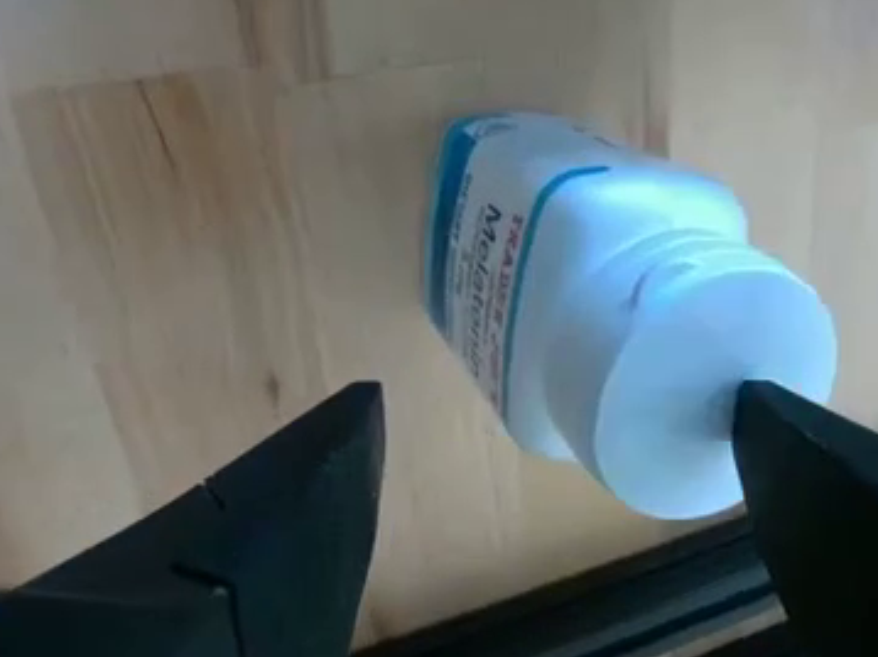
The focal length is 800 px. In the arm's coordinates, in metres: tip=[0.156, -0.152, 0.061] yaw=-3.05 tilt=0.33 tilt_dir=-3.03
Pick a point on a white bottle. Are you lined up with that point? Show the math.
White bottle: pixel (611, 354)
Where the gripper would land: (580, 434)
Offset right in the image ≈ 0.003 m
Offset up in the image ≈ 0.013 m
Image right, in the arm's axes = (cos(yaw), sin(yaw)) = (cos(-3.05), sin(-3.05)) = (-0.996, -0.091)
Image up, in the arm's axes = (-sin(yaw), cos(yaw)) = (0.091, -0.996)
Move = offset right × image right + offset up × image up = 0.003 × (-0.996, -0.091) + 0.013 × (0.091, -0.996) = (-0.002, -0.013) m
Target = tip + move = (0.156, -0.152) + (-0.002, -0.013) = (0.154, -0.165) m
Distance to move = √((-0.002)² + (-0.013)²) = 0.013 m
Lined up (within 0.02 m)? 0.013 < 0.02, so yes
